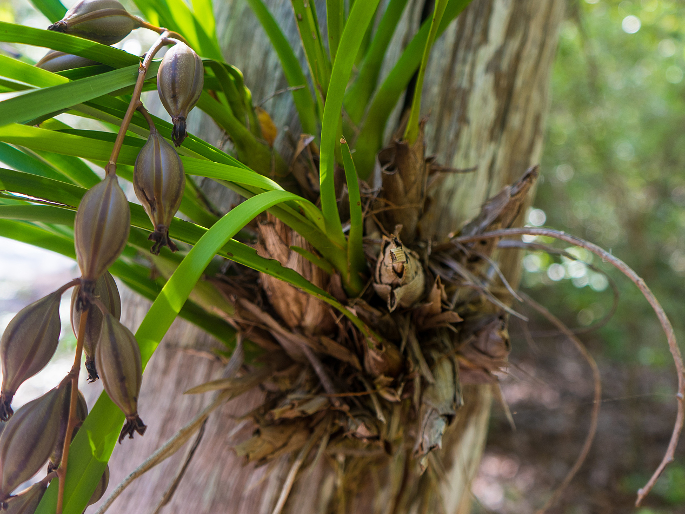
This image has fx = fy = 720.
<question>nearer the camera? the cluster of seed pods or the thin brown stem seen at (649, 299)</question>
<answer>the cluster of seed pods</answer>
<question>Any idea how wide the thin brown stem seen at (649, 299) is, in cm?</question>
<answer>roughly 0.3 centimetres</answer>
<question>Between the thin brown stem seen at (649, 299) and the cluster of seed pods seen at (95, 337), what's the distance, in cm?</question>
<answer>roughly 21.4 centimetres</answer>
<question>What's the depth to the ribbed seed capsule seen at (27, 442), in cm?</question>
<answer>roughly 21.6 centimetres</answer>
